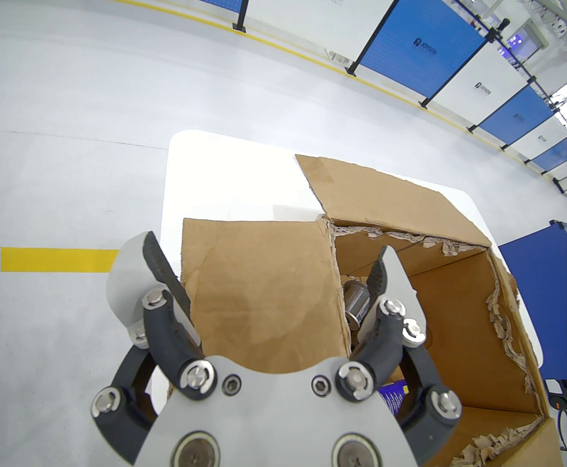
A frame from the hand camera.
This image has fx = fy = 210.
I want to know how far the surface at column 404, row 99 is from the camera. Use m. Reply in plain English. 2.81m, roughly.
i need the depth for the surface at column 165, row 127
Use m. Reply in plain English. Roughly 1.21m.
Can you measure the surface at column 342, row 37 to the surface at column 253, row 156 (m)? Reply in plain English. About 2.84m apart.
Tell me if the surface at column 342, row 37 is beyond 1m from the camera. yep
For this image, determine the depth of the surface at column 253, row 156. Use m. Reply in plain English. It's roughly 0.41m from the lens.
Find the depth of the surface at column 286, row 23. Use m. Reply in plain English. Depth: 2.05m.
